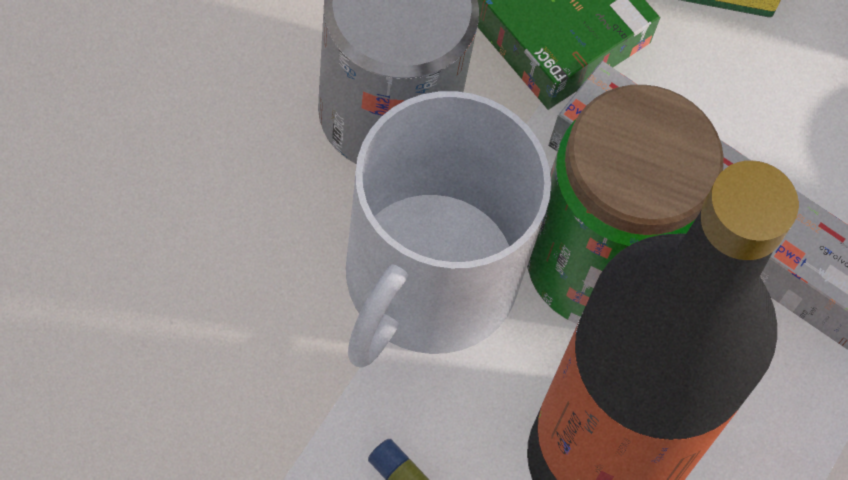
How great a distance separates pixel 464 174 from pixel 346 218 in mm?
68

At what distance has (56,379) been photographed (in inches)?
34.62

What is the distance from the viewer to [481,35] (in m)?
0.98

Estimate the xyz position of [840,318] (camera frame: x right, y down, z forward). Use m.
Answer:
(0.208, 0.039, 0.898)

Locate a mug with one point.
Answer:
(442, 208)

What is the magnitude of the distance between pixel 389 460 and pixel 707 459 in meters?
0.16

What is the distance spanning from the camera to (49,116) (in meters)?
0.94

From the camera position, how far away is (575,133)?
2.653ft

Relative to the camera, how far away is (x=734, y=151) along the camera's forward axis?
918 millimetres

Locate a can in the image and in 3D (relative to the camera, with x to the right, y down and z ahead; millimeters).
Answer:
(388,60), at (-17, -84, 839)

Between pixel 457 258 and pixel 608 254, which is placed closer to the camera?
pixel 608 254

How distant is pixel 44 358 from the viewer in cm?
88.3

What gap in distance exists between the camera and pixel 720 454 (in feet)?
2.92

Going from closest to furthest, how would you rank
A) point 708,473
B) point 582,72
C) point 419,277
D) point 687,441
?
point 687,441 < point 419,277 < point 708,473 < point 582,72

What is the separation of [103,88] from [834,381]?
1.334 ft

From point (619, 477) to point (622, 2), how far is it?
0.938 feet

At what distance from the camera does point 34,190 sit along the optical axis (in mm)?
918

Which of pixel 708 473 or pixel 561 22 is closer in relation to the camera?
pixel 708 473

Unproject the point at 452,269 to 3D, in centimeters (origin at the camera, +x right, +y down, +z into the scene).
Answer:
(1.3, 1.3, 79.9)
